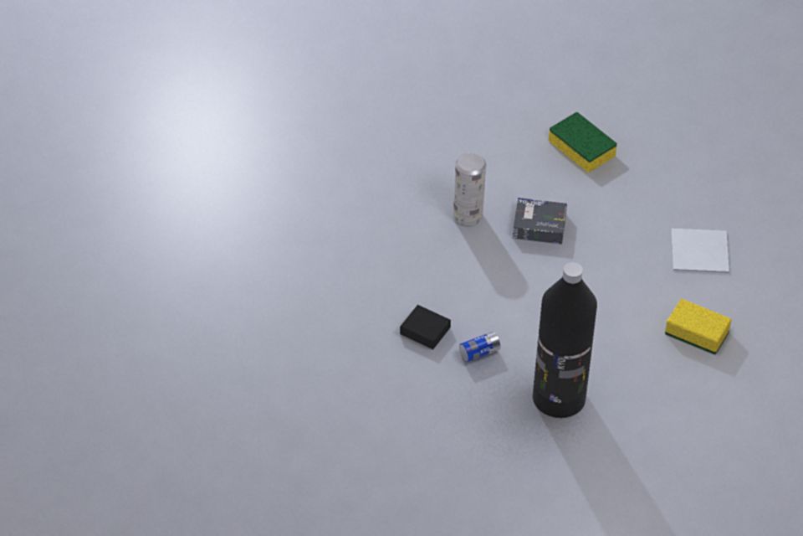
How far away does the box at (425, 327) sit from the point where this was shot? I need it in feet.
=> Approximately 14.0 ft.
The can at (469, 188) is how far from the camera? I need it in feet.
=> Approximately 14.4 ft.
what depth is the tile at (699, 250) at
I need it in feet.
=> Approximately 14.5 ft.
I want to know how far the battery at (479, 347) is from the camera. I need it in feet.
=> Approximately 13.9 ft.
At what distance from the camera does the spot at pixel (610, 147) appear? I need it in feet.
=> Approximately 14.9 ft.
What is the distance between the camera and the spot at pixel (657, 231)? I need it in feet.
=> Approximately 14.6 ft.
